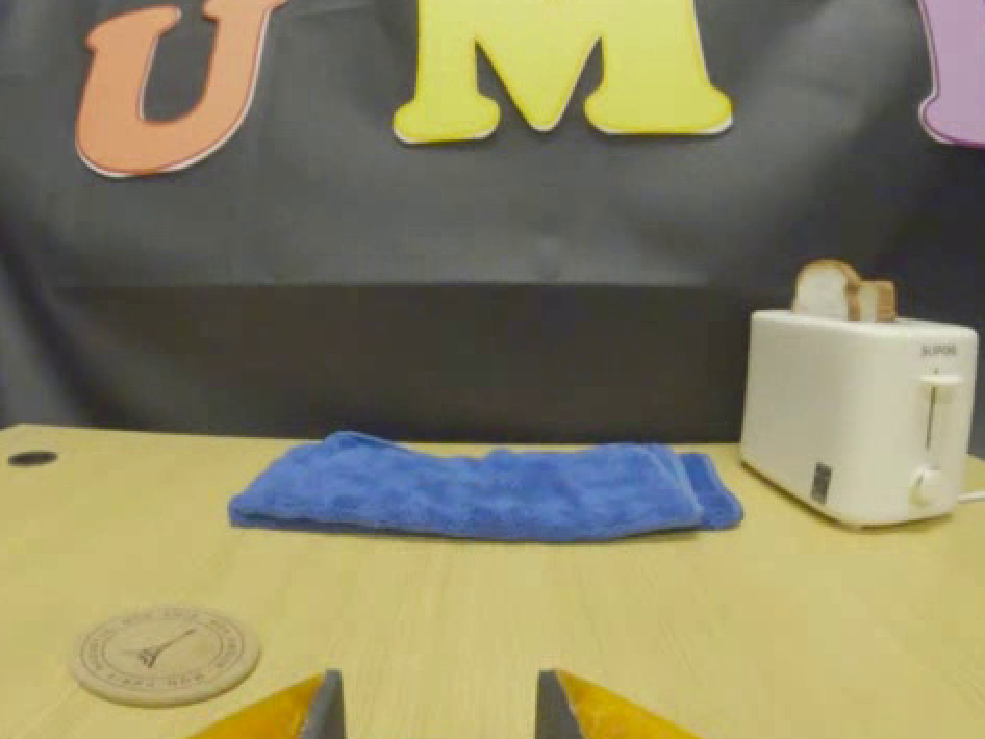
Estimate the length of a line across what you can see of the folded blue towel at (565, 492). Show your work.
Real size: about 37.5 cm
Endpoints: (255, 480), (738, 499)
Size in the image = sqrt((738 - 255)^2 + (499 - 480)^2) = 483 px
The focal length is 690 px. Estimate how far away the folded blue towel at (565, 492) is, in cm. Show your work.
Depth = focal length * real size / size in the image = 690 * 37.5 / 483 = 53.6 cm
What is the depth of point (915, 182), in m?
0.537
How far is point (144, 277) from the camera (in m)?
0.803
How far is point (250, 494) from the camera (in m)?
0.508
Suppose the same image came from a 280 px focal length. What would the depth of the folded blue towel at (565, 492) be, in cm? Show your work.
Depth = focal length * real size / size in the image = 280 * 37.5 / 483 = 21.7 cm
